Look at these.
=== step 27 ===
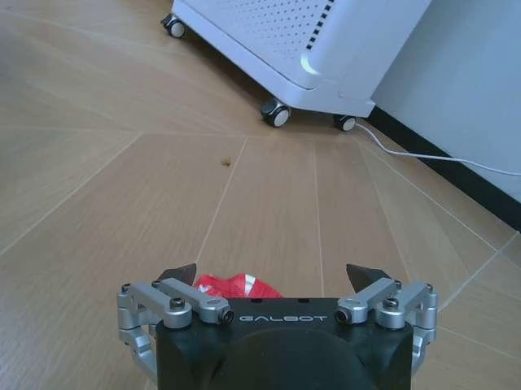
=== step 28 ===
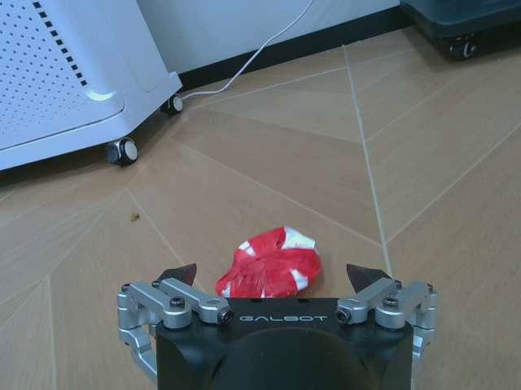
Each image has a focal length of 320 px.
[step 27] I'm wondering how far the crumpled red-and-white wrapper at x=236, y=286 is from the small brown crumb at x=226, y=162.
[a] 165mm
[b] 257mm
b
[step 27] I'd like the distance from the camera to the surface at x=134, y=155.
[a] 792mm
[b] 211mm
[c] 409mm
c
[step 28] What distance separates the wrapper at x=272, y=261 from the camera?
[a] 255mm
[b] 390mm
a
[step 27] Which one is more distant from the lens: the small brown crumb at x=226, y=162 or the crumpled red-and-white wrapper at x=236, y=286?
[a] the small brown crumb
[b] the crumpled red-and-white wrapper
a
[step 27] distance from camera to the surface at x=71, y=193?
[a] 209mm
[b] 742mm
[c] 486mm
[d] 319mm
d
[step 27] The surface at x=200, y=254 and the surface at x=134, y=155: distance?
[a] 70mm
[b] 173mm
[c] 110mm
b
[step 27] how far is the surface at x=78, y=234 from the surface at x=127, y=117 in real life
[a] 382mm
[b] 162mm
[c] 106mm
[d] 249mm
d
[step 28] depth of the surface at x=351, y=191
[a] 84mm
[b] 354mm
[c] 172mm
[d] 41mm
b
